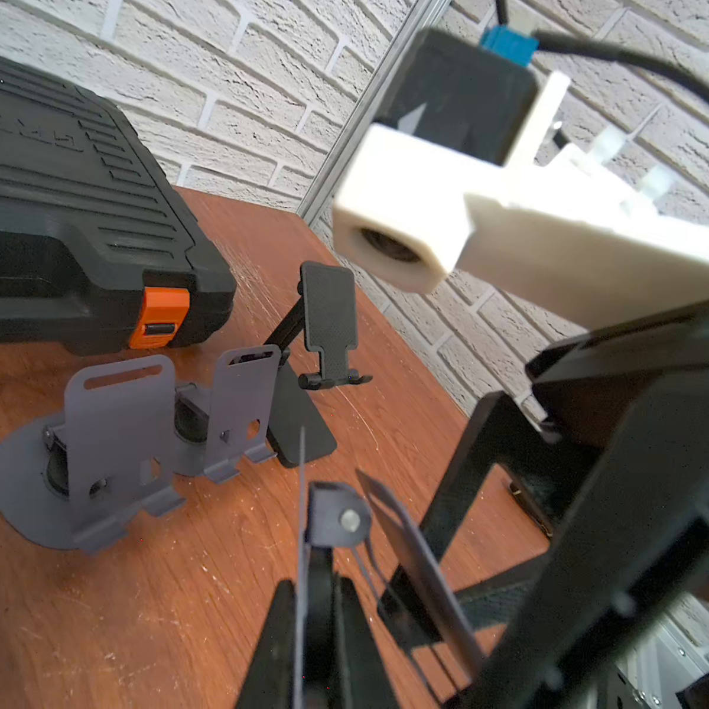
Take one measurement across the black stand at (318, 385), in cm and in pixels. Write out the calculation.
Physical size ≈ 16.6 cm
Edges: (316, 263), (320, 457)
Size in pixels = √((320 − 316)² + (457 − 263)²) = 194 px
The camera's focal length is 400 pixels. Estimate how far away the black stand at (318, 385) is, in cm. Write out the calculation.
Distance = focal length × physical size ÷ size in pixels = 400 × 16.6 ÷ 194 = 34.2 cm
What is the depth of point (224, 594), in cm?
24.7
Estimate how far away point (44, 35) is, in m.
0.387
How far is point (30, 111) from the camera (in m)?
0.317
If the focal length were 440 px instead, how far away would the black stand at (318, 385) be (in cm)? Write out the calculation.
Distance = focal length × physical size ÷ size in pixels = 440 × 16.6 ÷ 194 = 37.6 cm
